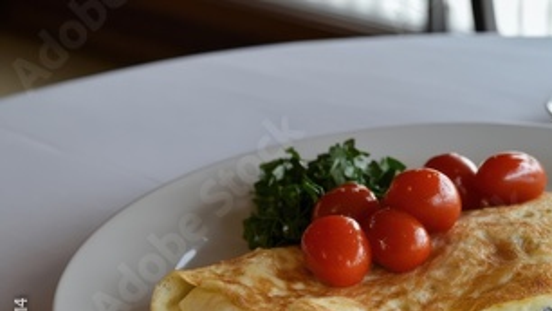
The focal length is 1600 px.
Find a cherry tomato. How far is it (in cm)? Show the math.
Position in the image: (426, 197)
Edge pixels: (392, 181), (459, 214)
Span in the image = √((459 − 392)² + (214 − 181)²) = 75 px
Physical span ≈ 3.1 cm
Depth = focal length × physical span ÷ span in the image = 1600 × 3.1 ÷ 75 = 66.1 cm
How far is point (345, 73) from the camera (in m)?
0.922
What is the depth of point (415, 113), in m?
0.854
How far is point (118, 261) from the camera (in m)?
0.665
